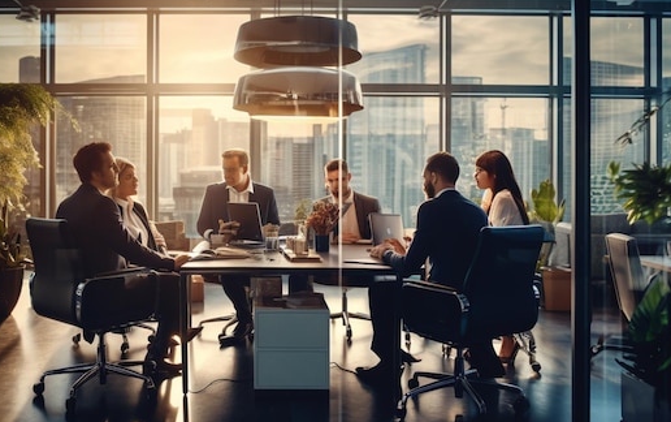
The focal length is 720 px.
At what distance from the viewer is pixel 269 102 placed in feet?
14.2

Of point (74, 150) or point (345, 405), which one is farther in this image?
point (74, 150)

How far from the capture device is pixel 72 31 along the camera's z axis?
9.20m

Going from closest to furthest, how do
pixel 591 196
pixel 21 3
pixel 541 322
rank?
pixel 591 196, pixel 541 322, pixel 21 3

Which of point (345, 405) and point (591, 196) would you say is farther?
point (345, 405)

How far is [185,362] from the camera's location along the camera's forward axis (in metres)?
3.96

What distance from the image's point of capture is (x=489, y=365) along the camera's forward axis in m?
4.29

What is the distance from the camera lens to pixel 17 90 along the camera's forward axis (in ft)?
19.7

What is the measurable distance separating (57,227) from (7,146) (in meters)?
2.32

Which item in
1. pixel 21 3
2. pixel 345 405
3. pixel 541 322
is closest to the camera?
pixel 345 405

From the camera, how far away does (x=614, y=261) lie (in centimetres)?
446

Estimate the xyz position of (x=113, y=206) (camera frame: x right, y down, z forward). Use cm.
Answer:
(-122, -3, 393)

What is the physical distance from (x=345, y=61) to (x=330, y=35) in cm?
40

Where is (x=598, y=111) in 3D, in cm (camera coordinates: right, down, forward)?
(118, -45, 329)

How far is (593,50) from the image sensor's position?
10.7 feet

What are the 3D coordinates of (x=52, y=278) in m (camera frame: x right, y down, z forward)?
(-1.54, 0.36, 3.86)

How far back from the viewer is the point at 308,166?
31.3 ft

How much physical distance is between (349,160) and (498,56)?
7.60 feet

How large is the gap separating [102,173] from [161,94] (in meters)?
5.24

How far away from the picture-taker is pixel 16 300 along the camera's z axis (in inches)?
245

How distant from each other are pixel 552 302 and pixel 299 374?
148 inches

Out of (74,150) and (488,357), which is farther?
(74,150)

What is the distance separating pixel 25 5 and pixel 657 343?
8524 mm
